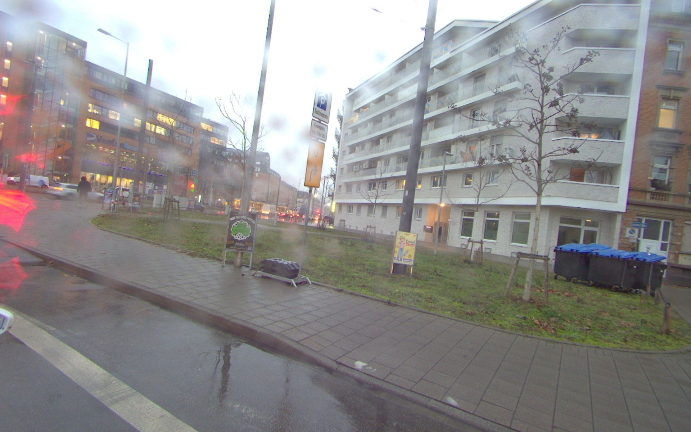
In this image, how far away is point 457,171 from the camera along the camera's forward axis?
32531 millimetres

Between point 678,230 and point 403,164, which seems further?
point 403,164

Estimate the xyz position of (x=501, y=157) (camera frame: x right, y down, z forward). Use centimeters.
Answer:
(293, -124, 675)

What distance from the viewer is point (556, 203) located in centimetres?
2326

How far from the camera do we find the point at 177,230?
1483cm

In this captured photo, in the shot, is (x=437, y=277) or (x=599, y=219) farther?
(x=599, y=219)

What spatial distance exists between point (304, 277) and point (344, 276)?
157 cm

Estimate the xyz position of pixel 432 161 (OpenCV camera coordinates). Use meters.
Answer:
(8.46, -6.13, 35.02)

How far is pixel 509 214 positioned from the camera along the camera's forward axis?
89.6 ft

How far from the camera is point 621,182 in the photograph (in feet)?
74.0

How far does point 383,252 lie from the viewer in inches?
681

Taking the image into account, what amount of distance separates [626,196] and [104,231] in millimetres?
27779

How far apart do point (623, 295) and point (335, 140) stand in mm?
11524

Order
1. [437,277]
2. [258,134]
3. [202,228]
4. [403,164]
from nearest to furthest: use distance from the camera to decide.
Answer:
[258,134], [437,277], [202,228], [403,164]

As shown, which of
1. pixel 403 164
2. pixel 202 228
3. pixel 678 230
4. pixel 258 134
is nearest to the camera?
pixel 258 134

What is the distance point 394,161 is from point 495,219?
54.8ft

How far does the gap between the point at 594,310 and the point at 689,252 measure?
21.8 meters

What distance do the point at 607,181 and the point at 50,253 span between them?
95.3 ft

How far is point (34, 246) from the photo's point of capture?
26.5ft

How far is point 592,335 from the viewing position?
6114 millimetres

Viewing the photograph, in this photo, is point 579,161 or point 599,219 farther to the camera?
point 599,219

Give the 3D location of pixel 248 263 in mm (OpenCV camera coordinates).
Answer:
(-2424, 903, 8731)

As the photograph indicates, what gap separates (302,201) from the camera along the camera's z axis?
7.15 m
